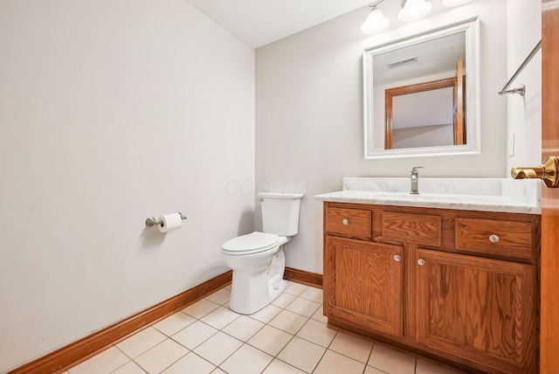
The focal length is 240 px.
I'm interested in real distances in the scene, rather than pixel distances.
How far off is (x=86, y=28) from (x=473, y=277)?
230 cm

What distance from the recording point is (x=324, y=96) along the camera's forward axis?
6.65ft

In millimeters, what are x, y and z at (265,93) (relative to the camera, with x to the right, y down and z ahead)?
(-143, -923, 2365)

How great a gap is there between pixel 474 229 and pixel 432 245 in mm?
186

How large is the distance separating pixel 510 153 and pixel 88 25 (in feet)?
7.97

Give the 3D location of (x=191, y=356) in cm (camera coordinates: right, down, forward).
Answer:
(-48, 92, 129)

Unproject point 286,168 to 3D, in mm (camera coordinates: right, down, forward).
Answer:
(62, -176, 2240)

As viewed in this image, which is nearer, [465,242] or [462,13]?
[465,242]

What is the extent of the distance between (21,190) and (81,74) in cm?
66

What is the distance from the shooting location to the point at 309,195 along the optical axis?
2.12 meters

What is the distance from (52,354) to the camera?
1185mm

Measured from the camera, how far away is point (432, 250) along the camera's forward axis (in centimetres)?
116

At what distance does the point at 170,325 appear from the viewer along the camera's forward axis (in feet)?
5.13

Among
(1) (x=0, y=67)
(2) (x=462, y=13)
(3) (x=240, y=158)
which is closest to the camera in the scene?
(1) (x=0, y=67)

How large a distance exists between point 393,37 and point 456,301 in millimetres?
1737

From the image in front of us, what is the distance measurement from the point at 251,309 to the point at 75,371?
0.96 metres

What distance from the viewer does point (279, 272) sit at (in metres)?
2.10

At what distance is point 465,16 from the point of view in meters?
1.51

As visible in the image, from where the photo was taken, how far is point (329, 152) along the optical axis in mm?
2012

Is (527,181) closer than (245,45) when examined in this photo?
Yes

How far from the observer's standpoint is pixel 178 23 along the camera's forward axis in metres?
1.74

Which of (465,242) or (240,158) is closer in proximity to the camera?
(465,242)

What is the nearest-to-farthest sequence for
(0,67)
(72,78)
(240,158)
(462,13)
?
(0,67) → (72,78) → (462,13) → (240,158)
